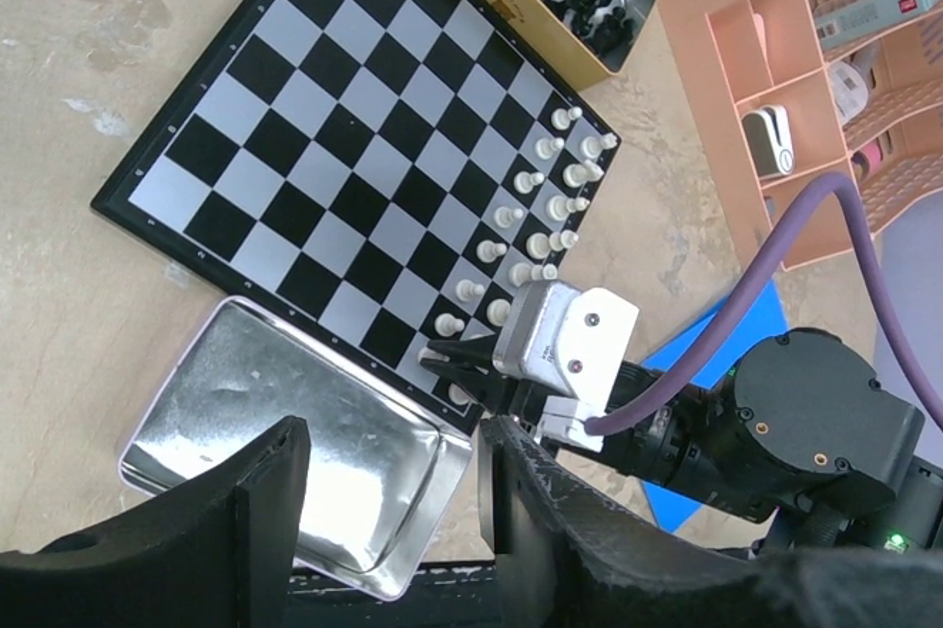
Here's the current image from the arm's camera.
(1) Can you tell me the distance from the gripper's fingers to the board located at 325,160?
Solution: 11.0 inches
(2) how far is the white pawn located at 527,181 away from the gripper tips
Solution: 13.5 inches
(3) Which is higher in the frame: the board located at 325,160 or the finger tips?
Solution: the board located at 325,160
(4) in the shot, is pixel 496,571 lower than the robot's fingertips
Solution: yes
